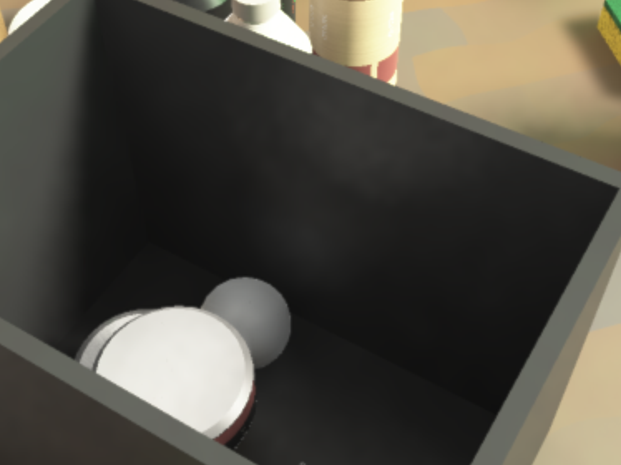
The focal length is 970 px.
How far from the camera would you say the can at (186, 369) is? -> 49.3 cm
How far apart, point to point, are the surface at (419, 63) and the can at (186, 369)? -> 38.7 cm
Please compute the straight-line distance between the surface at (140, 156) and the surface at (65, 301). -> 10.3 cm
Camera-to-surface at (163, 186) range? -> 60.4 cm
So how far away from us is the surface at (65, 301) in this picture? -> 60.2 cm
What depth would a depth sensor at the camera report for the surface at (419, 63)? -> 78.4 cm
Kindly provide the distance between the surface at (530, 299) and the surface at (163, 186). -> 24.1 cm
